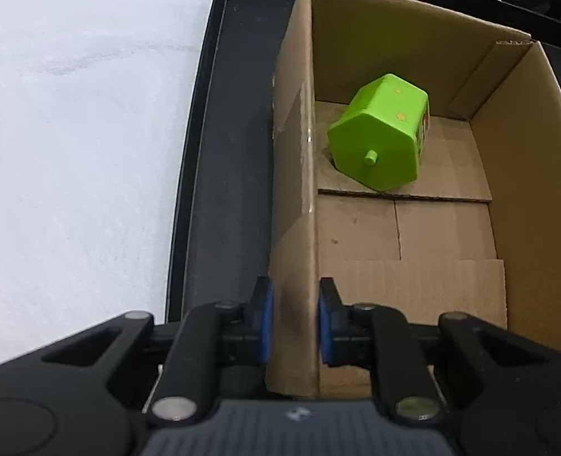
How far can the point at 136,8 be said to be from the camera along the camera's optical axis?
0.985 feet

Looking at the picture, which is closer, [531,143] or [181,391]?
[181,391]

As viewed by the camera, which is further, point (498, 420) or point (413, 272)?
point (413, 272)

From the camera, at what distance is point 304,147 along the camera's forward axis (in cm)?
15.1

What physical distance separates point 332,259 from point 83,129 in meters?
0.182

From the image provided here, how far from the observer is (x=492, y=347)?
0.258 ft

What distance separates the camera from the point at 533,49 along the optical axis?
0.655 feet

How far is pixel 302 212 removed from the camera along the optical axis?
0.469 feet

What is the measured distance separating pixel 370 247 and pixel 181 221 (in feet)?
0.350

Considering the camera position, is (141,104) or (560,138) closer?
(560,138)

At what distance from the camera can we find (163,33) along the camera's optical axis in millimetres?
291

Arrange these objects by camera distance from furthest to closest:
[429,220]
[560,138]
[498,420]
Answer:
1. [429,220]
2. [560,138]
3. [498,420]

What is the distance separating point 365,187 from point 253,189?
0.216 feet

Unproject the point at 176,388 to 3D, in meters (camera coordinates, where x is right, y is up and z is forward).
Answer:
(-0.018, -0.027, 0.066)

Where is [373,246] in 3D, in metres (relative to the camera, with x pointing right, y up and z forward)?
(0.054, -0.011, 0.237)

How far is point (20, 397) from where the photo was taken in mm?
56

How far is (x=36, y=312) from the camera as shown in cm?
20.5

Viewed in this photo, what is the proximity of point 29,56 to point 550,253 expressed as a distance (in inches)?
15.40

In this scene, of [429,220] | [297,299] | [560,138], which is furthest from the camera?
[429,220]

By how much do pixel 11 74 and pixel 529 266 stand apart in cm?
38.8

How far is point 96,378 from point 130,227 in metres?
0.177

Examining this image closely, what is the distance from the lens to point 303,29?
0.553 feet

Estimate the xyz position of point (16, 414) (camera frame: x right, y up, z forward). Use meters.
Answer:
(-0.042, -0.031, 0.052)
